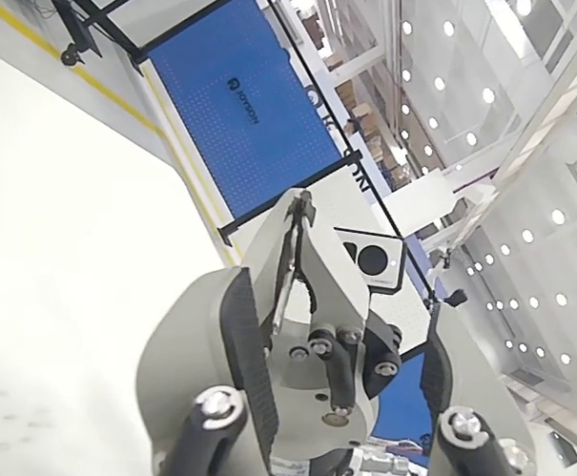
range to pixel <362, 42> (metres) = 7.56
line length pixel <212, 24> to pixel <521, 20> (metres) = 3.54
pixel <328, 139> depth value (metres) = 3.43
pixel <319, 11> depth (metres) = 7.66
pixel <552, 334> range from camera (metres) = 6.81
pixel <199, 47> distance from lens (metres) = 3.64
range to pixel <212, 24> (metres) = 3.63
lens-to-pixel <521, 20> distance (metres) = 5.11
